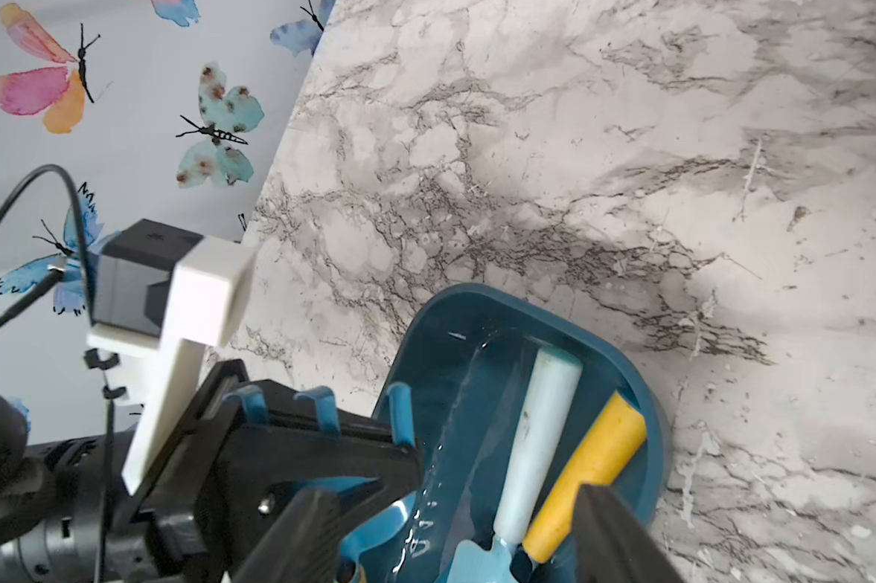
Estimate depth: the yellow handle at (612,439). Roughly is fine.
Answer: About 254 mm
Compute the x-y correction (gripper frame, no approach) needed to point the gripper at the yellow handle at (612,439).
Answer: 82 mm right and 112 mm down
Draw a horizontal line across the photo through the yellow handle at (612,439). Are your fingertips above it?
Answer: No
